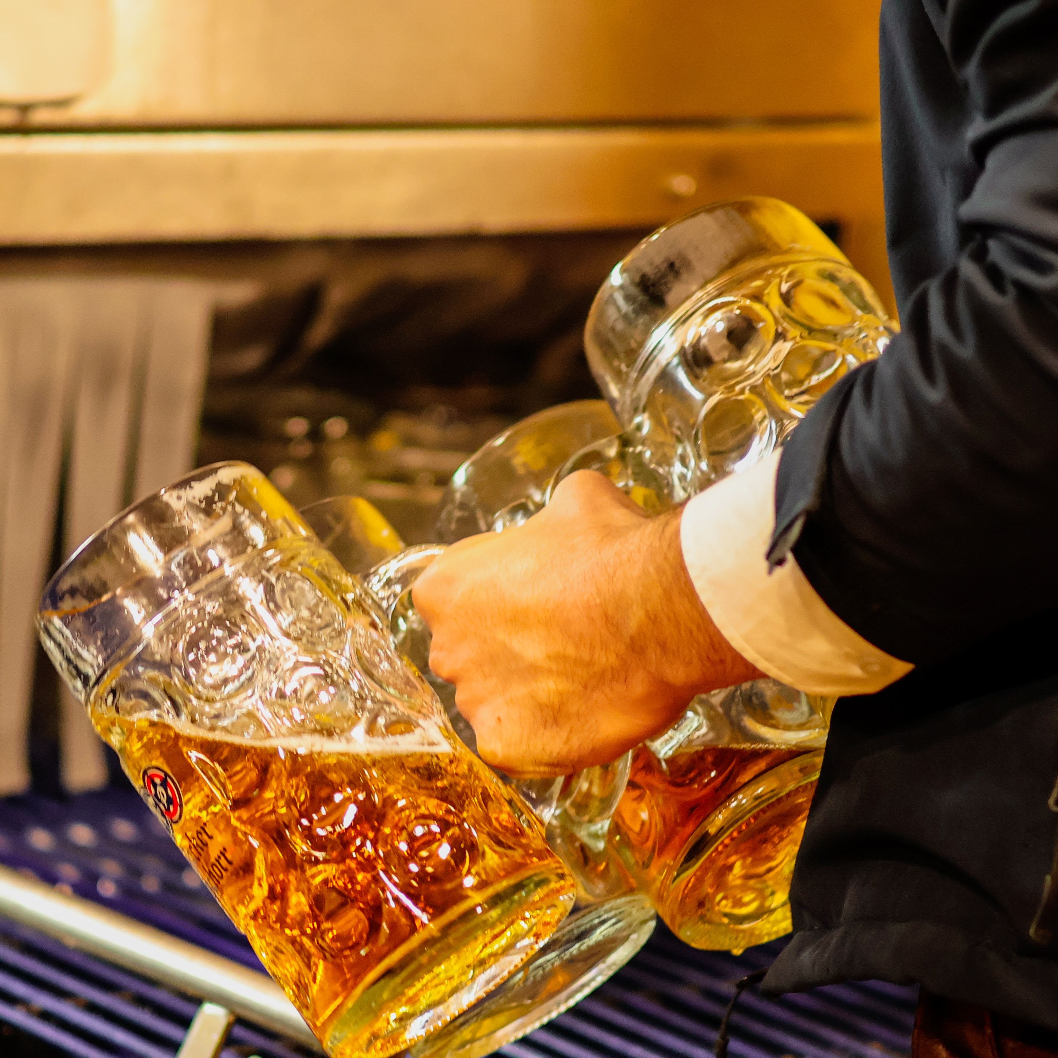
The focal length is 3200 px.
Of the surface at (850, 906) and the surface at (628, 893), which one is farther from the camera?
the surface at (628, 893)
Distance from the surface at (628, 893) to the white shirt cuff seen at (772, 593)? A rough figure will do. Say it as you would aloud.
twenty-six centimetres
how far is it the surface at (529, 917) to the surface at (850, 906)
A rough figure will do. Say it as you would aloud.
eleven centimetres
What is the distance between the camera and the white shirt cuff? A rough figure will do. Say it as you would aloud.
one hundred centimetres
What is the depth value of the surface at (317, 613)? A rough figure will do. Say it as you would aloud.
one hundred twelve centimetres
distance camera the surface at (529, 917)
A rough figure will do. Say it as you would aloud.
one hundred ten centimetres
